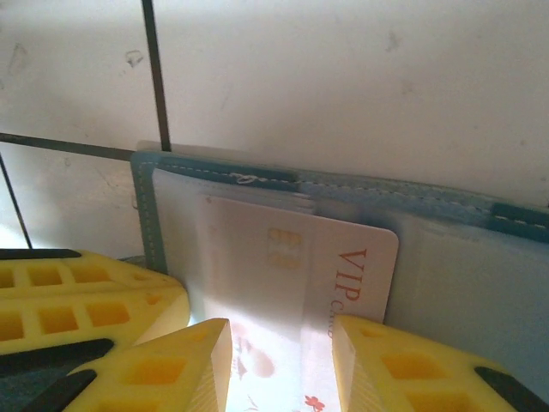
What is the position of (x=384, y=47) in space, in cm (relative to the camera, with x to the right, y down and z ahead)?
(2.3, -3.3, 6.9)

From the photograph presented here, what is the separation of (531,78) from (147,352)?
91 mm

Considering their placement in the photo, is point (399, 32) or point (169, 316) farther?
point (169, 316)

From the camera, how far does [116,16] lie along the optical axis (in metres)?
0.095

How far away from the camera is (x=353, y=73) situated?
7.3 centimetres

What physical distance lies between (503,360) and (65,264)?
12.2 centimetres

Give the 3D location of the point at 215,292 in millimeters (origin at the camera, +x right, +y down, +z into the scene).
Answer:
(-19, 27, 112)

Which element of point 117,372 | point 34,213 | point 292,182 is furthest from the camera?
point 34,213

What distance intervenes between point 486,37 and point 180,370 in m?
0.087

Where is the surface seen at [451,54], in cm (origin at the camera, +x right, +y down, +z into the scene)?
(3.4, -3.0, 6.5)

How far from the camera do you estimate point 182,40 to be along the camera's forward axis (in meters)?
0.089

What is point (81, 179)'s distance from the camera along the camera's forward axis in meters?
0.130

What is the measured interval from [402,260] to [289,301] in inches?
1.39

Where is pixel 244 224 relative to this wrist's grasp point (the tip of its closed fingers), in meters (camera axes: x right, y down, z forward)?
(-0.011, -0.030, 0.003)

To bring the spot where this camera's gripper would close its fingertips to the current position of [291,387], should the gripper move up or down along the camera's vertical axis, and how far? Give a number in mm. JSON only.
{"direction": "down", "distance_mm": 25}

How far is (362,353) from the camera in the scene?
2.69 inches

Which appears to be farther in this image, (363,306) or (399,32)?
(363,306)

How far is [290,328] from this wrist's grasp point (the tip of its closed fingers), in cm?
1.0

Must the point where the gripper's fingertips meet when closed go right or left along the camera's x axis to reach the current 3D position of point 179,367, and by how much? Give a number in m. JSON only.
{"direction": "left", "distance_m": 0.022}

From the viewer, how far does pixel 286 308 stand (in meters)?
0.100

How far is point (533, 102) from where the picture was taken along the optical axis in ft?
0.202

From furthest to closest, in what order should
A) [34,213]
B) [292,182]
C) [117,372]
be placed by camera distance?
[34,213]
[292,182]
[117,372]

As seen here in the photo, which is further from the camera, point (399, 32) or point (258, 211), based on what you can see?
point (258, 211)

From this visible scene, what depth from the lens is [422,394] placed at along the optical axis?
0.057m

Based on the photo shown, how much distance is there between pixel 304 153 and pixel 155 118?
0.049 meters

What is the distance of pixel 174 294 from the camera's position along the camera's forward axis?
109 millimetres

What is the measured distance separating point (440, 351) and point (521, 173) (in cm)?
3.9
